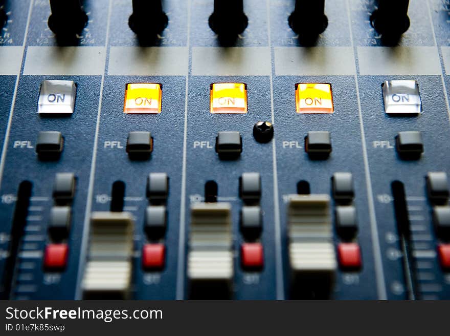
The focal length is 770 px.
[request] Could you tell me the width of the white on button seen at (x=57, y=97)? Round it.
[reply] 1 cm
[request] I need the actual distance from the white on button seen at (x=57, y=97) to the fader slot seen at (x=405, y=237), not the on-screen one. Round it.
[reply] 12 cm
